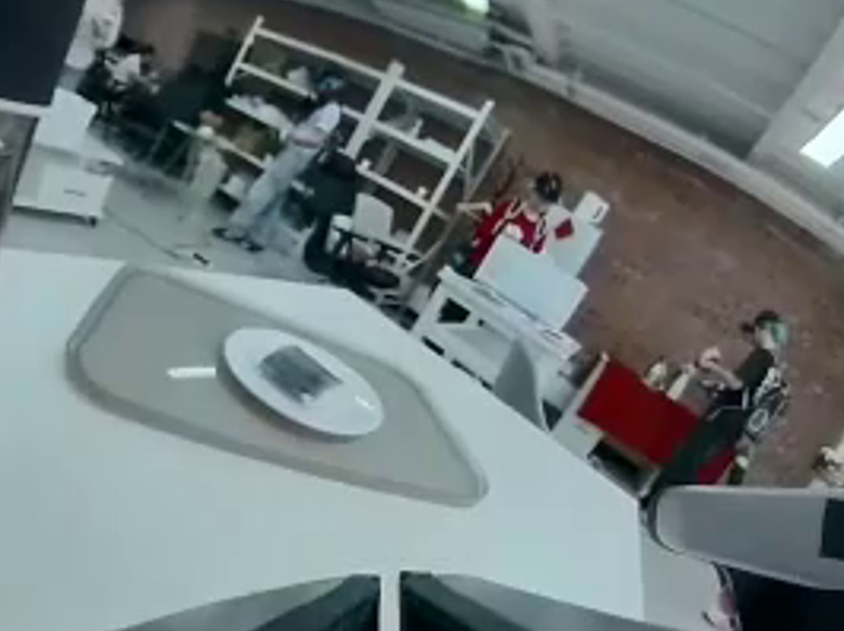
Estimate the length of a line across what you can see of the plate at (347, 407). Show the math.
Physical size: about 15.7 cm
Edge pixels: (219, 345), (378, 424)
Size in the image = sqrt((378 - 219)^2 + (424 - 345)^2) = 178 px
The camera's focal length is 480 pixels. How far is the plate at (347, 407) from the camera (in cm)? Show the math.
Depth = focal length * physical size / size in the image = 480 * 15.7 / 178 = 42.3 cm
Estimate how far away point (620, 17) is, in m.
2.812
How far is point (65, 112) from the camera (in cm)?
206.5
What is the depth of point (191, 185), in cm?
441.5
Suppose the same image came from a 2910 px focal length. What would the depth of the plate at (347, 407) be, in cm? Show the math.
Depth = focal length * physical size / size in the image = 2910 * 15.7 / 178 = 256.7 cm
